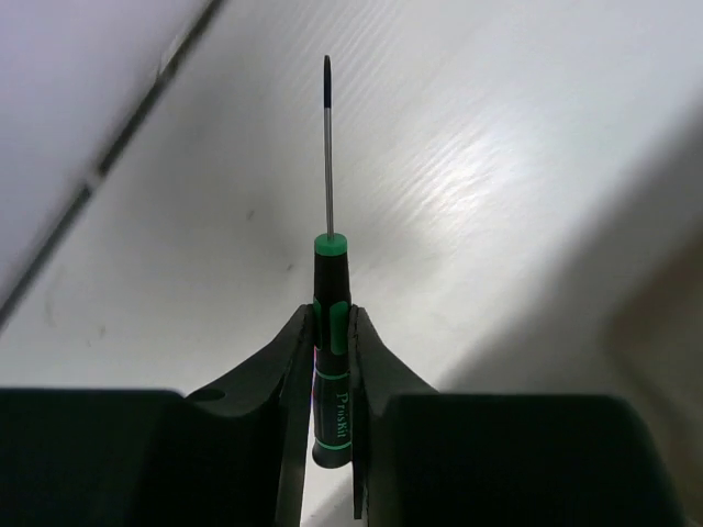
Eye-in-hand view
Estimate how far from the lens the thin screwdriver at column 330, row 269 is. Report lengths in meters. 0.134 m.
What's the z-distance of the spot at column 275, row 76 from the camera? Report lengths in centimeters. 21.5 cm.
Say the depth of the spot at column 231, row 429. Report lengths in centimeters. 4.4 cm.
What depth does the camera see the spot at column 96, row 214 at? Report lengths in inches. 9.1 in.
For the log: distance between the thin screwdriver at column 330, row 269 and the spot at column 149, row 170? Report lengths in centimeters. 14.5 cm.
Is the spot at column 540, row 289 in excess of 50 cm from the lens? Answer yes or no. No.
